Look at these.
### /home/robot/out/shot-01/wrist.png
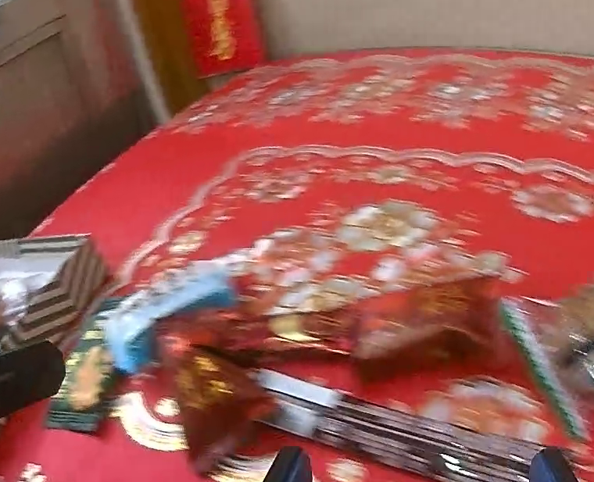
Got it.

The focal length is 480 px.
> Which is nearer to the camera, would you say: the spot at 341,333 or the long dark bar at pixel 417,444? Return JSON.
{"estimate": "long dark bar at pixel 417,444"}
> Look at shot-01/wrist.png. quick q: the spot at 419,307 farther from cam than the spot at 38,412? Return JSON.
{"estimate": false}
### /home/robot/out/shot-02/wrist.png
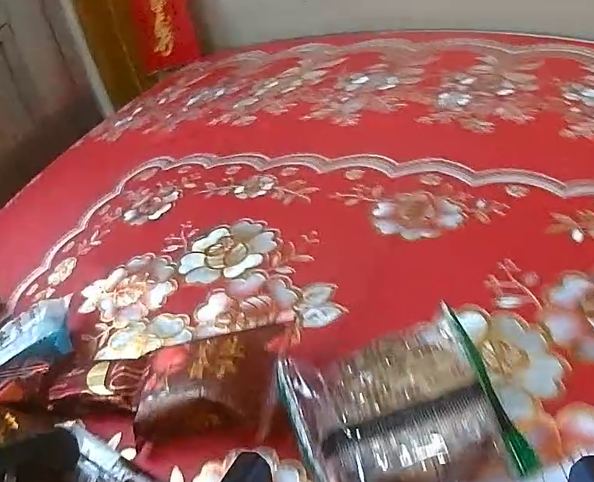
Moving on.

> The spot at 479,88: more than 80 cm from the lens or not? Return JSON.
{"estimate": false}
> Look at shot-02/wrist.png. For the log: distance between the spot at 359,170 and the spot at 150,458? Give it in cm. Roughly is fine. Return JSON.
{"estimate_cm": 20}
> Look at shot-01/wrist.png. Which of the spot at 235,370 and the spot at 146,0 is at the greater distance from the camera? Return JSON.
{"estimate": "spot at 146,0"}
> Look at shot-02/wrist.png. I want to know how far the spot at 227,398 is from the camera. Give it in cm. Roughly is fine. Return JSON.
{"estimate_cm": 16}
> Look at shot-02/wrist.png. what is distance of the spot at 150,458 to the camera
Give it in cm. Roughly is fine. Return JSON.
{"estimate_cm": 18}
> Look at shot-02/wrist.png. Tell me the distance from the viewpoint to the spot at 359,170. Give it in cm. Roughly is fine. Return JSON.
{"estimate_cm": 30}
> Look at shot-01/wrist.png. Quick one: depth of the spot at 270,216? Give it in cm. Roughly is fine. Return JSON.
{"estimate_cm": 34}
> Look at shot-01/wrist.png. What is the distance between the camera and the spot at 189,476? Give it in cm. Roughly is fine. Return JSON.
{"estimate_cm": 19}
